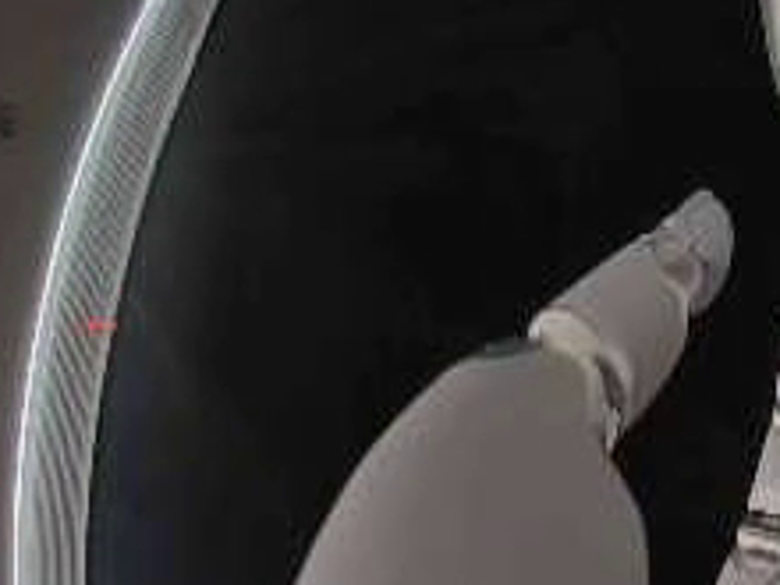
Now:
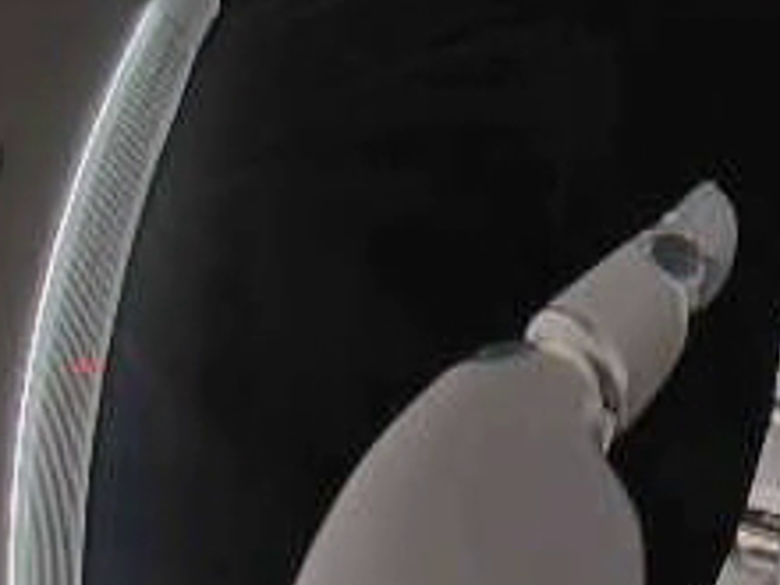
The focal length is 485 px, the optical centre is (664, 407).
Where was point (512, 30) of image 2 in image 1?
[525, 10]
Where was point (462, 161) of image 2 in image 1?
[473, 140]
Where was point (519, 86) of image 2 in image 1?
[531, 67]
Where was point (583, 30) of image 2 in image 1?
[597, 13]
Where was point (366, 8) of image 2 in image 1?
out of view
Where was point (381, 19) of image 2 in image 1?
out of view
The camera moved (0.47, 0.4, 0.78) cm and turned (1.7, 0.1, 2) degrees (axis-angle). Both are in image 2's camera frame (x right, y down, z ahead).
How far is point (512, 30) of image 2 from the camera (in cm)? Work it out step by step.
In image 1: (525, 10)
Lens distortion: too large to triangulate
Estimated depth ≈ 75.8 cm
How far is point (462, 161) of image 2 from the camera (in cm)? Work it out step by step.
In image 1: (473, 140)
Lens distortion: too large to triangulate
Estimated depth ≈ 70.9 cm
